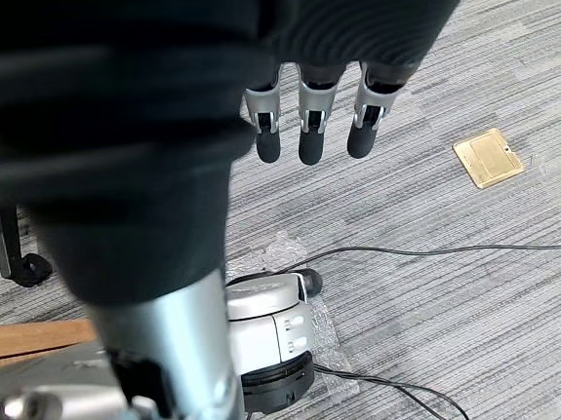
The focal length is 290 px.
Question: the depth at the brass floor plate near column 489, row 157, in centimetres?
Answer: 70.7 cm.

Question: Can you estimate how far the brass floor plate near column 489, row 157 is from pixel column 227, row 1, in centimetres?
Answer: 81.9 cm.

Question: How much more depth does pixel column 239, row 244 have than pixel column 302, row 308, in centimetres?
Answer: 37.3 cm.

